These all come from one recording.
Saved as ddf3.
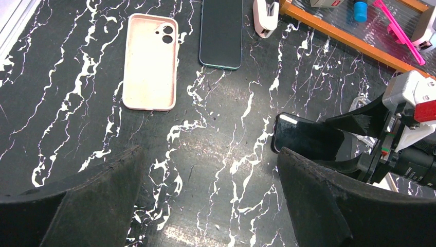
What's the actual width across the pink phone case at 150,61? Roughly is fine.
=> ~0.08 meters.
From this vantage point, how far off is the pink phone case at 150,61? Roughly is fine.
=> ~0.34 meters.
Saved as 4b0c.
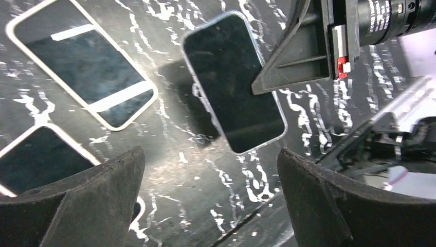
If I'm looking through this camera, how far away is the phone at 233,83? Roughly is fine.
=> ~0.24 meters.
